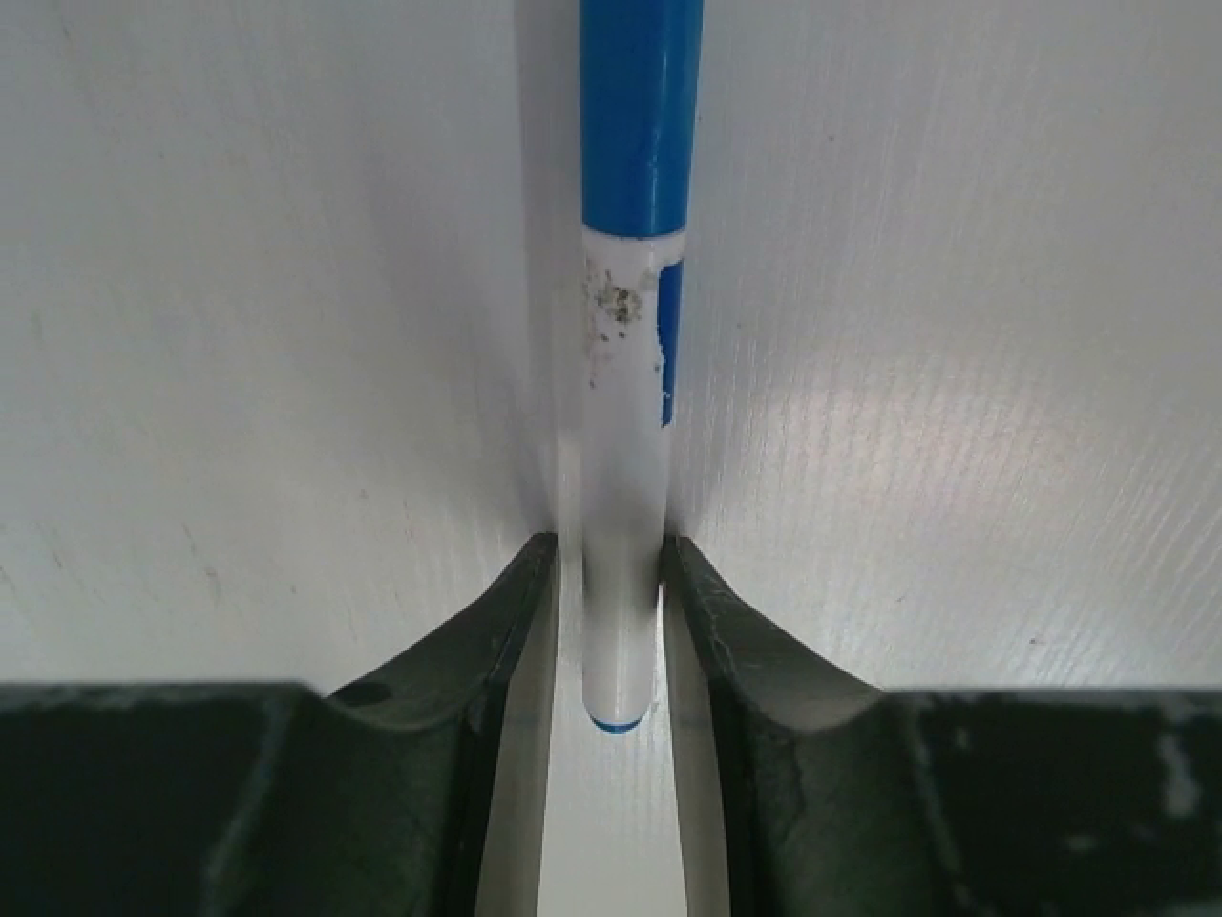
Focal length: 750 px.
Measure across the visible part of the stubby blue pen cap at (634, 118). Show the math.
Real size ~ 1.5 cm
Edge pixels: (581, 118), (694, 118)
Size in the image = 694 - 581 = 113 px
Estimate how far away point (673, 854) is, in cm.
22.4
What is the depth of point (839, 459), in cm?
13.5
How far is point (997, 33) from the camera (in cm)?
9.5
